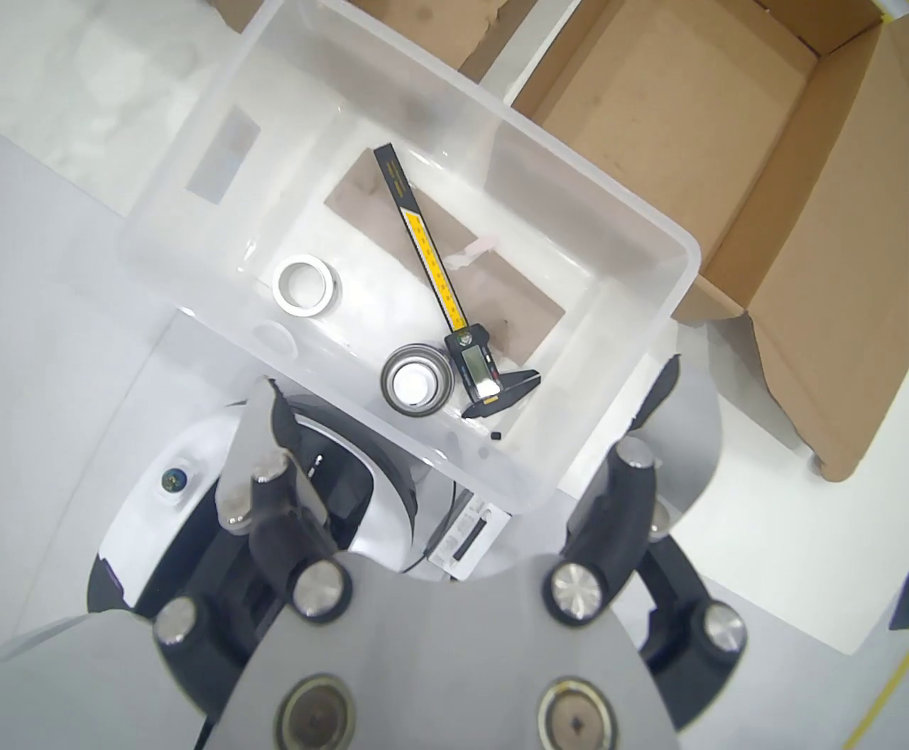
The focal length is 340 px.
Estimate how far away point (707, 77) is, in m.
0.28
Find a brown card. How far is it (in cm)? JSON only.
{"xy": [497, 295], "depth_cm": 28.6}
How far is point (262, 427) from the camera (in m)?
0.09
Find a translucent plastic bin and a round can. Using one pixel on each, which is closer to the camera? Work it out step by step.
Translucent plastic bin: pixel (317, 84), depth ~ 24.6 cm
Round can: pixel (417, 376), depth ~ 18.2 cm
Depths: 18.2 < 24.6
Closer: round can
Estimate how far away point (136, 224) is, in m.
0.18
